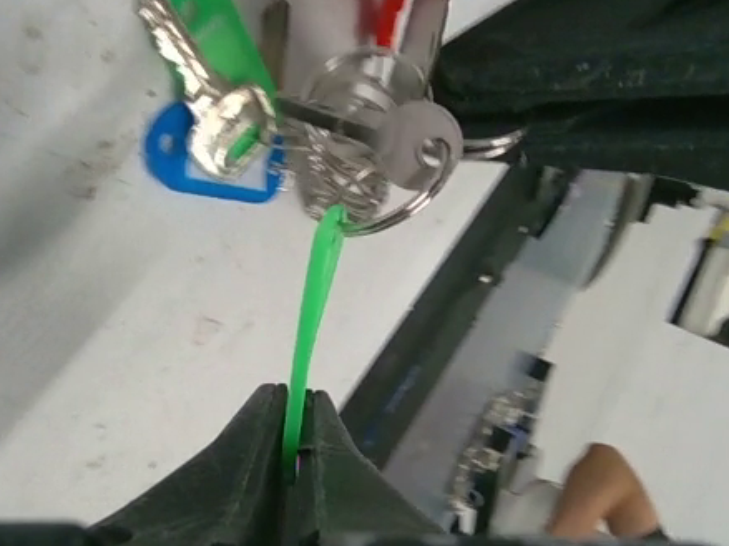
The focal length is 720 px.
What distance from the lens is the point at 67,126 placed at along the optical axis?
0.15m

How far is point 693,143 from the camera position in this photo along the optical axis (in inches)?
5.21

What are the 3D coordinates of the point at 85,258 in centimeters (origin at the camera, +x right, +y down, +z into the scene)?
(-6.8, -0.4, 17.1)

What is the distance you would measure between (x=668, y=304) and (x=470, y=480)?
2.22m

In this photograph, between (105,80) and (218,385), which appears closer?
(105,80)

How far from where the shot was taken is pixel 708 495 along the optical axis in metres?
2.56

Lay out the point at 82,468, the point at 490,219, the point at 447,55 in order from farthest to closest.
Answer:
the point at 490,219, the point at 82,468, the point at 447,55

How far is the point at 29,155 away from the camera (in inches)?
5.73

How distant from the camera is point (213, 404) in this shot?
25.4 cm

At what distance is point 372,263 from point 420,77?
0.694ft

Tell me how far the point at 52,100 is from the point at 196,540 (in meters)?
0.11

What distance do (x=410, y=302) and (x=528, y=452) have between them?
0.84m

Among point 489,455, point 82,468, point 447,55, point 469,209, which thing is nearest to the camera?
point 447,55

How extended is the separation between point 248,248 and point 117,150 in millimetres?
74

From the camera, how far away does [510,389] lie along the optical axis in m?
0.88

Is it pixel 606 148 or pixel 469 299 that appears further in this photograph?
pixel 469 299

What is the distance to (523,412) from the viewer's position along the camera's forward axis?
0.99 metres

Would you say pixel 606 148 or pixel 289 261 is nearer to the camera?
pixel 606 148

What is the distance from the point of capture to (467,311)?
1.703 ft

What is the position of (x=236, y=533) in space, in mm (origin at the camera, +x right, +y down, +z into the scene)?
(-14, 28, 74)

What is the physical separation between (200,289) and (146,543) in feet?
0.51

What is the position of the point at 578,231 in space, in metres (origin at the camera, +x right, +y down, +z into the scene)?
(0.245, -0.046, 0.846)

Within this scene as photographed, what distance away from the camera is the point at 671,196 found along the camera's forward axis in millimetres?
1548
